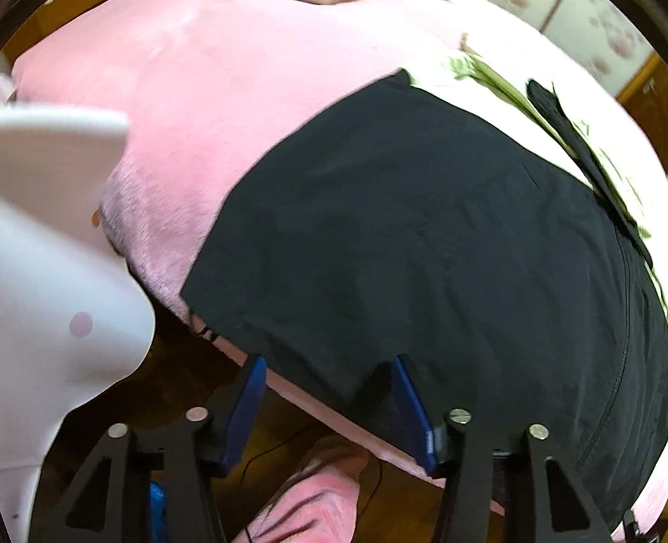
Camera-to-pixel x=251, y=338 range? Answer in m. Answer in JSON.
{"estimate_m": 0.133}
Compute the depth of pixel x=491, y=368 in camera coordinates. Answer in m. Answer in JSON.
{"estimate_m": 0.123}
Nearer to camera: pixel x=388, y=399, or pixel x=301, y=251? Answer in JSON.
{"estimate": "pixel x=388, y=399"}
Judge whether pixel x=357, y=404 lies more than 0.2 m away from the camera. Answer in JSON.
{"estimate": false}
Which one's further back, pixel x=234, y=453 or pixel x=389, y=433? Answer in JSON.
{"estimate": "pixel x=389, y=433"}
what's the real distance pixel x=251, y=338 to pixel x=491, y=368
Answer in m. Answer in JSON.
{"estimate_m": 0.123}
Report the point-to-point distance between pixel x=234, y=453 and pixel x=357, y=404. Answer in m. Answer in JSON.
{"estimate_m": 0.072}
